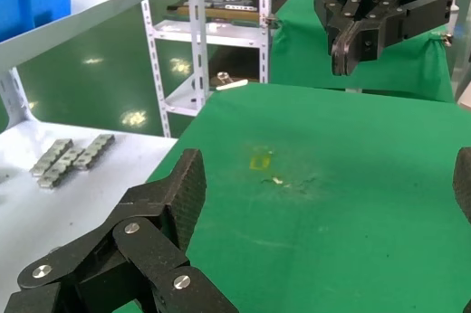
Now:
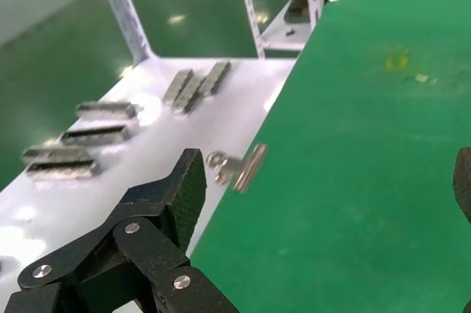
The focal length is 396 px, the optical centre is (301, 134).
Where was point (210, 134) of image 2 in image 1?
[74, 213]
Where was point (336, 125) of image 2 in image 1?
hidden
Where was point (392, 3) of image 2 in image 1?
[272, 101]
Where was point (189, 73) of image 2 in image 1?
[67, 144]
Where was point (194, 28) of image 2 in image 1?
[102, 77]
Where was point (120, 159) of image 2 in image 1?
out of view
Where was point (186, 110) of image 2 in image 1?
[54, 185]
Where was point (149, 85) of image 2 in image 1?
[20, 152]
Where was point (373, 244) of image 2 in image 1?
out of view
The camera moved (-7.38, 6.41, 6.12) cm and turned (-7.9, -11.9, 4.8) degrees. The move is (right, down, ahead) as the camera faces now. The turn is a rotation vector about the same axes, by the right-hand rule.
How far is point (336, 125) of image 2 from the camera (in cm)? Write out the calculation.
Match in image 1: hidden, so can't triangulate
Depth by eye ~ 49.6 cm
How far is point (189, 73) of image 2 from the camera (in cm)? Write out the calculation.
Match in image 1: (67, 144)
Lens distortion: small
Corrected for the turn = (67, 144) rotated by (7.9, 11.9, -4.8) degrees = (166, 105)
Shift in y = 105 - 73 = 32 px
Pixels from centre = 105 - 134 = -29 px
Depth = (focal length * move down - pixels from centre * move ahead) / shift = (396 * 6.41 - (-29) * 6.12) / 32 = (2538.36 - (-177.48)) / 32 = 2715.84 / 32 = 84.9 cm
